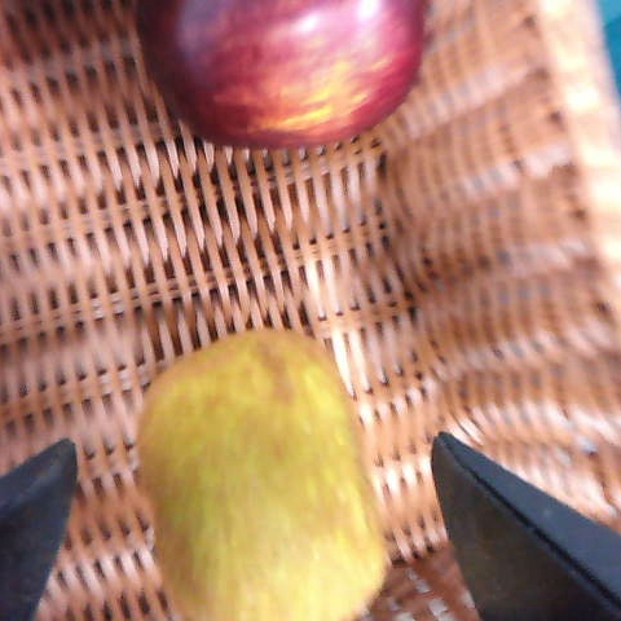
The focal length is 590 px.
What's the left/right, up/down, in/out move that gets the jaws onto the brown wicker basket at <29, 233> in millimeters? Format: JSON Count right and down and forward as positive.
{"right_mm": -64, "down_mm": -34, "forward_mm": 55}
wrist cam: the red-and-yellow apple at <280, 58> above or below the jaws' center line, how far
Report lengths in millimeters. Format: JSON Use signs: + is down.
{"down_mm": -77}
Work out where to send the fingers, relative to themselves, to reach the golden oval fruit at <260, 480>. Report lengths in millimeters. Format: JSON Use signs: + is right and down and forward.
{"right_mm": 0, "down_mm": 2, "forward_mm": -7}
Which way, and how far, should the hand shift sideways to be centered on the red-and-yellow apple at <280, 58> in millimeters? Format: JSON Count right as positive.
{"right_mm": 4}
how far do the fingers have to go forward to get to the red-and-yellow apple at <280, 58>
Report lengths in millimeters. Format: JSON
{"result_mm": 24}
